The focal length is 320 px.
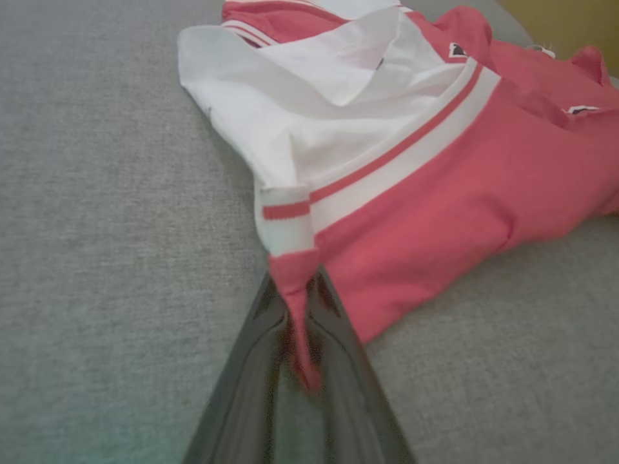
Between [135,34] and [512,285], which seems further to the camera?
[135,34]

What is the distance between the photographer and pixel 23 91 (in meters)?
0.120

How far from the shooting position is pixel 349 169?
0.114 m

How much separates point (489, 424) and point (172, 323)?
96mm

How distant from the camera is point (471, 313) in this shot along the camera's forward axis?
0.109 m

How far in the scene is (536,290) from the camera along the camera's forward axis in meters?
0.122

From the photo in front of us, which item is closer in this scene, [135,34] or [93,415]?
[93,415]

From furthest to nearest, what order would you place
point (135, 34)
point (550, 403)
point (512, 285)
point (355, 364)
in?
point (135, 34) → point (512, 285) → point (550, 403) → point (355, 364)

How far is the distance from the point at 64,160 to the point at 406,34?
14.8 cm

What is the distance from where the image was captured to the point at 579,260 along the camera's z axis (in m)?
0.137

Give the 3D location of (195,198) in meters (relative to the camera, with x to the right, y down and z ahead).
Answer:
(-0.039, -0.012, 0.108)

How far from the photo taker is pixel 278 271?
84mm

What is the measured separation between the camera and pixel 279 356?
7.2 centimetres

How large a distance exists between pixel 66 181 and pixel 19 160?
0.020 metres

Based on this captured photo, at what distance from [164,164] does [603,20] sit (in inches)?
29.95

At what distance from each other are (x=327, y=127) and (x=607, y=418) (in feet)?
0.457

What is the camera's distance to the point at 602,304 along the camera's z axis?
0.127 metres

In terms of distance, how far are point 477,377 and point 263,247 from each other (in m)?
0.079

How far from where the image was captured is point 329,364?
0.067m

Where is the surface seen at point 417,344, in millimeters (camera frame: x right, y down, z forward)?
(34, 35, 98)

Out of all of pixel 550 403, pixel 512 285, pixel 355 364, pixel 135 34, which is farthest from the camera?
pixel 135 34

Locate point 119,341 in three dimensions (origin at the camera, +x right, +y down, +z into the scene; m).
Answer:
(-0.049, 0.028, 0.077)
